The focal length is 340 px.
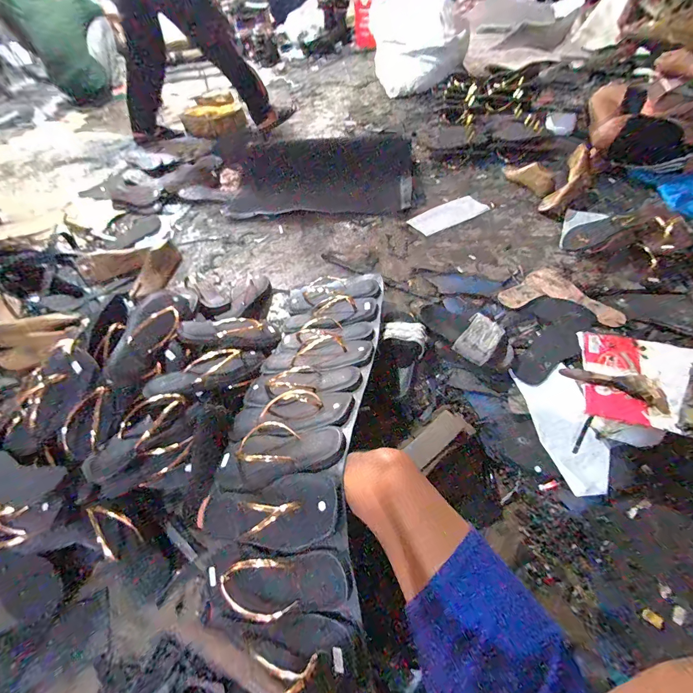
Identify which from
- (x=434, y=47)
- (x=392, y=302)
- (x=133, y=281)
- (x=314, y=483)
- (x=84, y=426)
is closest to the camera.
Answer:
(x=314, y=483)

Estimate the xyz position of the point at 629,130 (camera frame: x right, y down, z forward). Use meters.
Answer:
(0.971, -0.741, 1.169)

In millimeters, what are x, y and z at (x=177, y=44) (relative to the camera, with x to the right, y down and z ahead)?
(-815, -1455, 1642)

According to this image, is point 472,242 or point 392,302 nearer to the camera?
point 392,302

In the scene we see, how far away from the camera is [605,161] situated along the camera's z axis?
122.0cm

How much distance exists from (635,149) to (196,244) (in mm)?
1593

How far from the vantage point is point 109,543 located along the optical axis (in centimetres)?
59.0

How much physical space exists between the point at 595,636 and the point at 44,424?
95.8 cm

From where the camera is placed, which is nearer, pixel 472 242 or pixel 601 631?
pixel 601 631

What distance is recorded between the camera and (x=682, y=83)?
112.0cm

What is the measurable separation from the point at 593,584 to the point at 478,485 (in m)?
0.21

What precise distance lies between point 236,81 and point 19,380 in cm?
166.6

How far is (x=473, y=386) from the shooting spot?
30.31 inches

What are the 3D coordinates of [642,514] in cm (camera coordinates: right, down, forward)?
(50.7, 28.7, 58.3)

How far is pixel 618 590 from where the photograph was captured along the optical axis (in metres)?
0.54

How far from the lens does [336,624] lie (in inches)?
16.76

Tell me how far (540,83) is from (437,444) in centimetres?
177.4

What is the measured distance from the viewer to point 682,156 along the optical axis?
1.09 meters

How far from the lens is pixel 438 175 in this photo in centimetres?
141.9

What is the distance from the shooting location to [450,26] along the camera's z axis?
1.90 meters

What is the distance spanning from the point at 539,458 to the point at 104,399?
0.84 meters

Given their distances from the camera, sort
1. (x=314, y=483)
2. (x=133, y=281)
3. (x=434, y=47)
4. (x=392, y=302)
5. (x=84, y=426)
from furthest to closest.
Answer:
(x=434, y=47)
(x=133, y=281)
(x=392, y=302)
(x=84, y=426)
(x=314, y=483)

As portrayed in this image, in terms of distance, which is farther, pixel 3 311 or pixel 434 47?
pixel 434 47
